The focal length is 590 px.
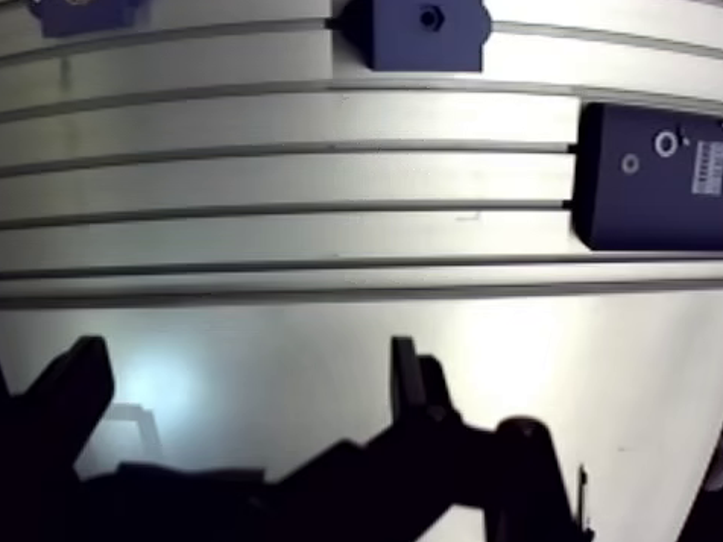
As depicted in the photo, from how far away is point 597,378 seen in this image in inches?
21.11

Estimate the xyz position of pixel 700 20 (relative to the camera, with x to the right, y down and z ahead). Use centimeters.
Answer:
(30.6, -22.7, 42.4)

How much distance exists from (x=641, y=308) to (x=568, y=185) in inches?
5.70

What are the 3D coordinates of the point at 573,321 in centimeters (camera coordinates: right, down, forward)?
(19.6, 4.6, 51.2)

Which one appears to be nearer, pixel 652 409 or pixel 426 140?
pixel 426 140

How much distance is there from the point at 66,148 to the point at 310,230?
22.6 cm

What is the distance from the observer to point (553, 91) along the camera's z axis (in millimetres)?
453

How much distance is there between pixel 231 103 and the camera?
1.453 feet

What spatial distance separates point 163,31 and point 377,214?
0.767ft

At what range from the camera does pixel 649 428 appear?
0.564 metres

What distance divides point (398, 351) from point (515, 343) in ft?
1.281

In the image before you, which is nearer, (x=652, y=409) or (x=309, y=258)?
(x=309, y=258)

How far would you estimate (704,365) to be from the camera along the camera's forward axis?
0.538 metres

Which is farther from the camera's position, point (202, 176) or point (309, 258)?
point (309, 258)

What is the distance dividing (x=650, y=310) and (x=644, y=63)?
0.763 feet

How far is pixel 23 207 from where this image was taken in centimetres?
46.2

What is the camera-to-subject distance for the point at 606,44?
434mm

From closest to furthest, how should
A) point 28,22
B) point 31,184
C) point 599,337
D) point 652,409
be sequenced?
point 28,22 < point 31,184 < point 599,337 < point 652,409

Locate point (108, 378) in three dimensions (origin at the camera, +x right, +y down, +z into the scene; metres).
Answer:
(-0.077, 0.033, 0.163)

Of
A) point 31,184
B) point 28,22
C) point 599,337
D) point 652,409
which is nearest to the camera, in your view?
point 28,22

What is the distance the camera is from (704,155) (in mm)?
464

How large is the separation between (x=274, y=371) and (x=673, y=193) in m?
0.401

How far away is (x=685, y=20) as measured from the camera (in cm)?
42.5
